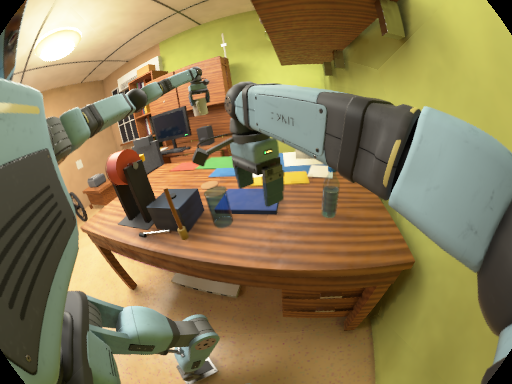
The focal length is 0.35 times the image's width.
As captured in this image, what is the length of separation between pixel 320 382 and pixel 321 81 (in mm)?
3479

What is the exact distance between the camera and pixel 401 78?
51.8 centimetres

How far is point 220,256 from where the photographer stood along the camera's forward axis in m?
0.61

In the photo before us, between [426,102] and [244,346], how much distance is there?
153.1 cm

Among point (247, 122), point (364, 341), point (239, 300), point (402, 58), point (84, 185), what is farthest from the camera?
point (84, 185)

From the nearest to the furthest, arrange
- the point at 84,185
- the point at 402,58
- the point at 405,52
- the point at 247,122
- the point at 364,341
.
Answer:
1. the point at 247,122
2. the point at 405,52
3. the point at 402,58
4. the point at 364,341
5. the point at 84,185

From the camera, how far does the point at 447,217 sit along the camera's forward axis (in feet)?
0.18

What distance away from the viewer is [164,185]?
1.29 meters

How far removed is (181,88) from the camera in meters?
2.44

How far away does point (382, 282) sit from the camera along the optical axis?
51.6cm

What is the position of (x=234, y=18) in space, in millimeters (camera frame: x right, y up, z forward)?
(-371, 2996, 2083)

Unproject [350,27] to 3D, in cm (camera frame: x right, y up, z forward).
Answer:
(56.9, 99.1, 65.7)

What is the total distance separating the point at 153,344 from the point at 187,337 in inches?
6.01

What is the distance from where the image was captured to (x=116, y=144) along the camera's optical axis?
3857mm

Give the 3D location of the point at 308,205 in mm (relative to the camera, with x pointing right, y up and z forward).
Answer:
(246, -63, 823)

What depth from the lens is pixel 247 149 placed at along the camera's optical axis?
11.71 inches

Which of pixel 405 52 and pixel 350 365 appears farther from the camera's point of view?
pixel 350 365

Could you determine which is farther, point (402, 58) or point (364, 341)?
point (364, 341)

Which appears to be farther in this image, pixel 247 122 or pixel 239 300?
pixel 239 300

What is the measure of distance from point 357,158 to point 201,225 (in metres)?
0.77

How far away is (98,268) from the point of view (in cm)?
140.7

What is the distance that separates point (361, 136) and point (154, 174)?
1854 millimetres

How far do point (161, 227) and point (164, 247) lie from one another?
0.14m
